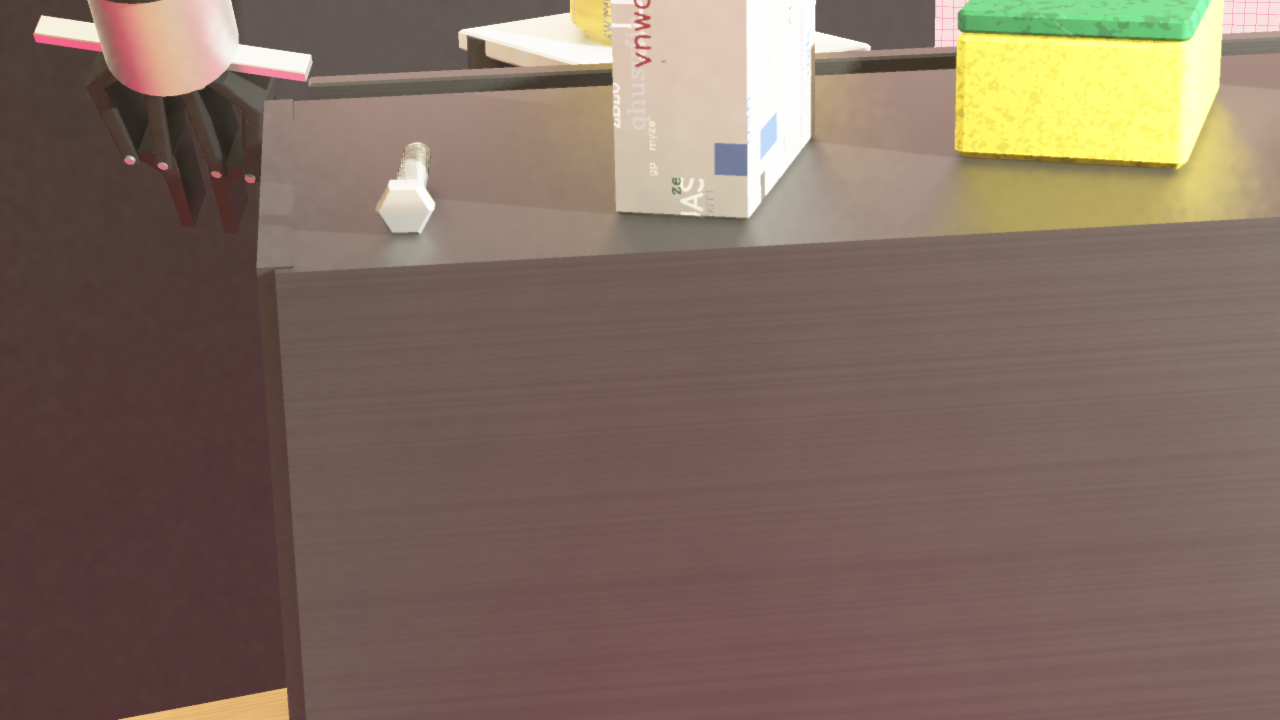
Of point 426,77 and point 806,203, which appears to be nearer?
point 806,203

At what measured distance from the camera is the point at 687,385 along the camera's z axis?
2.034ft

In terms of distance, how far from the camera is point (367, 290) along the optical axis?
0.602 m

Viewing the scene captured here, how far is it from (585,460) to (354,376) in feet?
0.199

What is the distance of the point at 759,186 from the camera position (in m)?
0.643

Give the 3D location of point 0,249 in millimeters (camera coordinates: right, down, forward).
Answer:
(-327, -56, 1298)

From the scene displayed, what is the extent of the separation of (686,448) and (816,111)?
155 millimetres

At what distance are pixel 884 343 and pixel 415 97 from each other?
208 millimetres

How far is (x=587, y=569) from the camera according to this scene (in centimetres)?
63.2

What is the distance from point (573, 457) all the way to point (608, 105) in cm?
16.5

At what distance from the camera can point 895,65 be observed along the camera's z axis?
2.829ft

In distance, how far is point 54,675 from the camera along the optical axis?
4.520 feet

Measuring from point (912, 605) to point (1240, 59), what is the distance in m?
0.247

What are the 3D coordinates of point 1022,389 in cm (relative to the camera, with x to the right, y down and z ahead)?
(9.5, 0.7, 63.2)

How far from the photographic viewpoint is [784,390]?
0.624 metres

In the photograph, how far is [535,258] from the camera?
60.5 centimetres

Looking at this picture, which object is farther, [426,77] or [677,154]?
[426,77]

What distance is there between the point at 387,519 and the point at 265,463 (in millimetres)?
780

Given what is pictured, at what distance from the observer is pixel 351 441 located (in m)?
0.614

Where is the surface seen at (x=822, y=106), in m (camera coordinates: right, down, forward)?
(0.054, -0.075, 0.747)

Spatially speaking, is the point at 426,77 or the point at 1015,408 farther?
the point at 426,77
